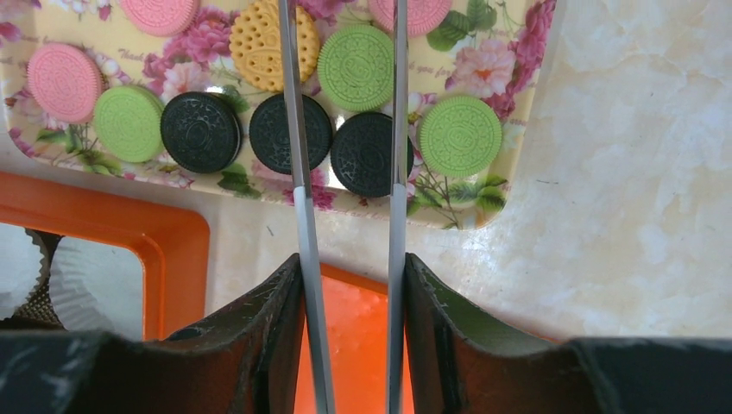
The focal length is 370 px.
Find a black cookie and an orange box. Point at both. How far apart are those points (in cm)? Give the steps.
Black cookie: pixel (362, 142), depth ≈ 20.3 cm
Orange box: pixel (163, 232), depth ≈ 20.2 cm
Difference across the image ≈ 11.9 cm
Depth difference = 20.3 − 20.2 = 0.1 cm
Straight-line distance = √(difference across the image² + depth difference²) = √(11.9² + 0.1²) = 11.9 cm
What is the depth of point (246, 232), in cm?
24.1
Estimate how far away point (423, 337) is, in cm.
9.6
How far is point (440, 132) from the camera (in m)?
0.202
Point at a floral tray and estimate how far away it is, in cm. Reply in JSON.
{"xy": [476, 58], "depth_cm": 19.9}
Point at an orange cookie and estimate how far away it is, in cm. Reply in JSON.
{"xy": [255, 47], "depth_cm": 19.6}
